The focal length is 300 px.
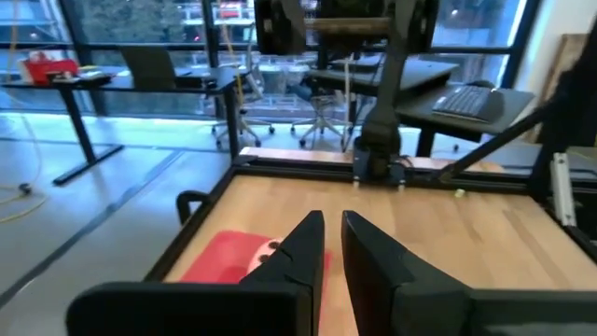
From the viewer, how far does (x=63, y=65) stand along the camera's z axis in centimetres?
229.3

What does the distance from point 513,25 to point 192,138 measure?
3.48m

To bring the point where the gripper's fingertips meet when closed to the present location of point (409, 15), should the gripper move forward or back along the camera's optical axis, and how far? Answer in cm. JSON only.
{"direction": "forward", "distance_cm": 19.1}

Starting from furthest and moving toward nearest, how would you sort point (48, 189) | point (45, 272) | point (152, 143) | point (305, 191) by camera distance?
point (152, 143) > point (48, 189) > point (45, 272) > point (305, 191)

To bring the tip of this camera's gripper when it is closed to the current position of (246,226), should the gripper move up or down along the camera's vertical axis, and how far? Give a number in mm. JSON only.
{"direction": "down", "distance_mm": 89}

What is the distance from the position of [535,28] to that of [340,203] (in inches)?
136.08

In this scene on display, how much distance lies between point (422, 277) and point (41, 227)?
8.198ft

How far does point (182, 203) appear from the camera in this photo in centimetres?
63.2

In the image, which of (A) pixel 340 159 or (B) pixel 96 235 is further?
(B) pixel 96 235

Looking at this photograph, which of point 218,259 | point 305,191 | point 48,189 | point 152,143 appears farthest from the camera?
point 152,143

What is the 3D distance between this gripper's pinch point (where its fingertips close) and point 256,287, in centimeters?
7.5

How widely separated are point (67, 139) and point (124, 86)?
1.65 m

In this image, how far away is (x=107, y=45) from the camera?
3.24 m

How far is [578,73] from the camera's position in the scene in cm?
56.2

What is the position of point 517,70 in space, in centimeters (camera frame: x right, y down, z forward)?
(228.3, -106.5, 315.8)

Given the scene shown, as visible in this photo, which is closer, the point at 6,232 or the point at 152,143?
the point at 6,232

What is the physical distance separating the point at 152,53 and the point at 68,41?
1981 millimetres

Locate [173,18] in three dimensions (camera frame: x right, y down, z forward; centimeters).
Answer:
(-132.0, -157.4, 308.0)

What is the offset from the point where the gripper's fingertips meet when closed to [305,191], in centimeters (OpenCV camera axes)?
(0.0, 2.9, 60.0)

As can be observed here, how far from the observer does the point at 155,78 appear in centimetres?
214.5

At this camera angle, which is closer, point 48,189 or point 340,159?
point 340,159

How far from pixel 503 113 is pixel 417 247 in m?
0.72

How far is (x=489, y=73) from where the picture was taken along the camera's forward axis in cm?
326.0

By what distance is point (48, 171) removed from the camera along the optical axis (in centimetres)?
253.0

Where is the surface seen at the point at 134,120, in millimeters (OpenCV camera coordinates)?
(-1966, -594, 3542)

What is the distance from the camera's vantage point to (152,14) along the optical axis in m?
3.08

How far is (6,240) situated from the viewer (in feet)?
5.84
